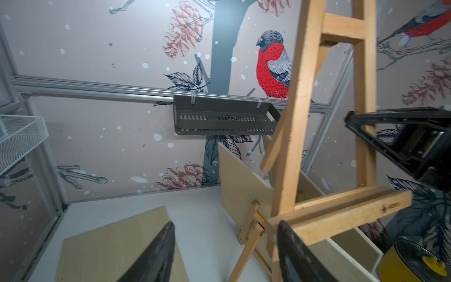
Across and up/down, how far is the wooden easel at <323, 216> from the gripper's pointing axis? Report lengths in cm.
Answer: 9.7 cm to the right and 4.6 cm down.
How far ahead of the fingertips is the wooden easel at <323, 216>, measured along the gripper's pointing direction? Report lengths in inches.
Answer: ~1.7 in.
